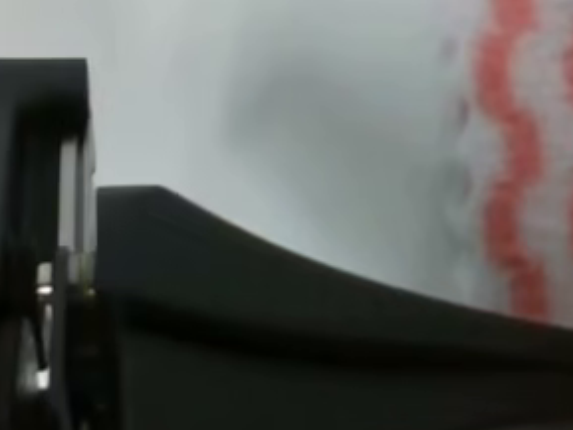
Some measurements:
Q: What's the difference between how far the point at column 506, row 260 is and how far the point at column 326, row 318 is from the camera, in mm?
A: 31 mm
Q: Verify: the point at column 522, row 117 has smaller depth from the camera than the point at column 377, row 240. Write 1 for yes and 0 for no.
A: 1
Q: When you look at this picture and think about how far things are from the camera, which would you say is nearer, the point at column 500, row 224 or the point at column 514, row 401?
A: The point at column 514, row 401
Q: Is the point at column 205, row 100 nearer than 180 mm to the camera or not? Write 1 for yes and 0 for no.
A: 0
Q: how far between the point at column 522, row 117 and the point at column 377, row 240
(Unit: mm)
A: 50 mm
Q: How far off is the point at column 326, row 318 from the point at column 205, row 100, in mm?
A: 102 mm
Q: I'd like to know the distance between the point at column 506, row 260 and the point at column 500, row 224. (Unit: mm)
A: 5 mm
